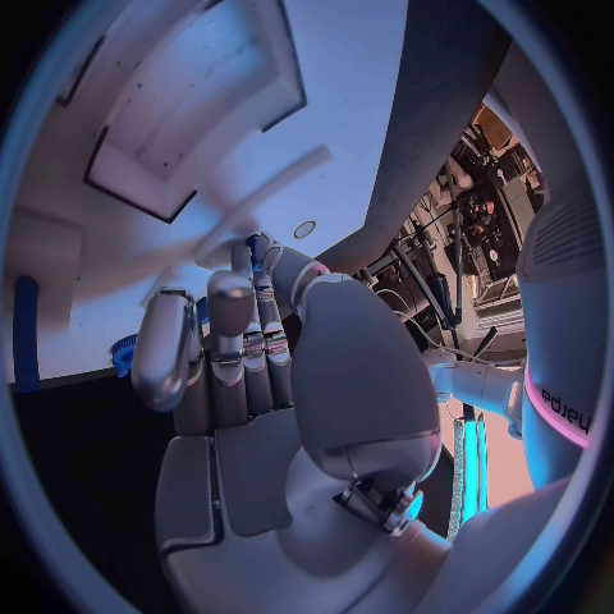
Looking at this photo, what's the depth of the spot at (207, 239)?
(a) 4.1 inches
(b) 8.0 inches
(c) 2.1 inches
(a)

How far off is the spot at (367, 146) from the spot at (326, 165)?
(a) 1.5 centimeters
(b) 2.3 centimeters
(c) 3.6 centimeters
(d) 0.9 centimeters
(c)

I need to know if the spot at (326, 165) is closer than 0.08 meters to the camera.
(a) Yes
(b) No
(b)

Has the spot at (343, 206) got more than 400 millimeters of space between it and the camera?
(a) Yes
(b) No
(b)

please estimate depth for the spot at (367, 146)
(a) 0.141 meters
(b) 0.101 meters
(b)

